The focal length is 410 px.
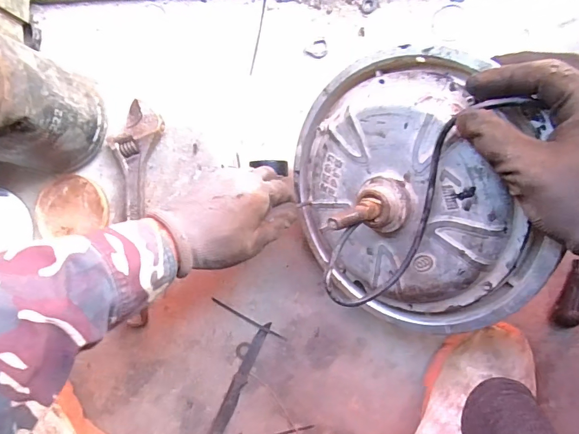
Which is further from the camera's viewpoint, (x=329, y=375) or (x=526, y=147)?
(x=329, y=375)

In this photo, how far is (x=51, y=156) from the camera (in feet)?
1.61

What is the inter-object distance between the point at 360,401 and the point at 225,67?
450 millimetres

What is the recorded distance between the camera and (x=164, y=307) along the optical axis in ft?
1.78

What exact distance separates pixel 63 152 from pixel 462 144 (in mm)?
442

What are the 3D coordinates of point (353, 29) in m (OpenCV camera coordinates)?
(0.076, -0.225, 0.493)

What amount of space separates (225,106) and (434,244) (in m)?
0.31

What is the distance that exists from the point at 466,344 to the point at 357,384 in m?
0.14

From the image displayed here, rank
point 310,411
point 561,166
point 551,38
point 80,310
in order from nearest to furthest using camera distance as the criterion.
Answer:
point 561,166, point 80,310, point 551,38, point 310,411

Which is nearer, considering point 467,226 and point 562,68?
point 562,68

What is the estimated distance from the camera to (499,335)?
439 millimetres

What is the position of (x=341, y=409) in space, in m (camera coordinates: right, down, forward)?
(0.065, 0.241, 0.514)

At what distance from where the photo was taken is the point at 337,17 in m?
0.49

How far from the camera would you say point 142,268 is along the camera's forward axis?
13.10 inches

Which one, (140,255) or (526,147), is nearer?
(526,147)

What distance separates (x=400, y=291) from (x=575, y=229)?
0.514 feet

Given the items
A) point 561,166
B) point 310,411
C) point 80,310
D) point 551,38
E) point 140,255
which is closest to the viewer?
point 561,166

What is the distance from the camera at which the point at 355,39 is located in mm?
494

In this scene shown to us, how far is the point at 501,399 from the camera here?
12.58 inches

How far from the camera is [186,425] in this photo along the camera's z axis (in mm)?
548

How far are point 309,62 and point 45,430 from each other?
0.55 m

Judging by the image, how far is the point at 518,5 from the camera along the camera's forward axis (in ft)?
1.51

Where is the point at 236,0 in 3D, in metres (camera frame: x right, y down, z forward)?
(-0.065, -0.268, 0.508)
